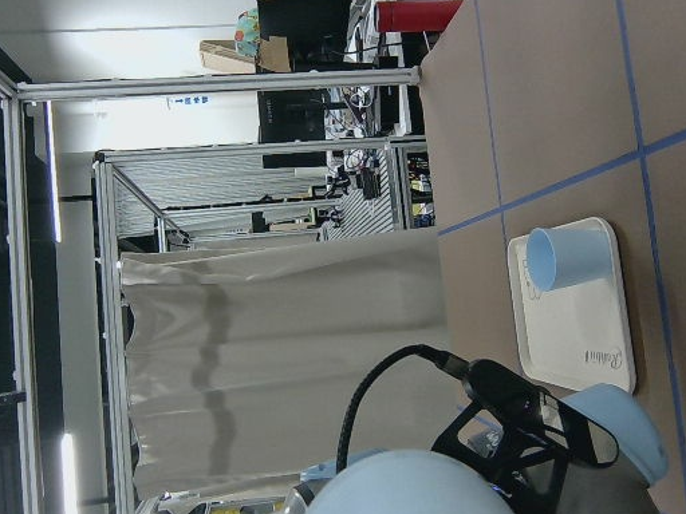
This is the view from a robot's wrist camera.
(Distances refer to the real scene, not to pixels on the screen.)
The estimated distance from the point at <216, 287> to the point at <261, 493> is 0.67 m.
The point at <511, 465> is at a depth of 0.42 m.
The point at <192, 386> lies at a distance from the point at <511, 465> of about 1.66 m.
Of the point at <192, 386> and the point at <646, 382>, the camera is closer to the point at <646, 382>.
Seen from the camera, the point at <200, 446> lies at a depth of 1.96 m.
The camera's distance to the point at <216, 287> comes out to 1.97 m.
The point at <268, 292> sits 1.98 m from the camera.
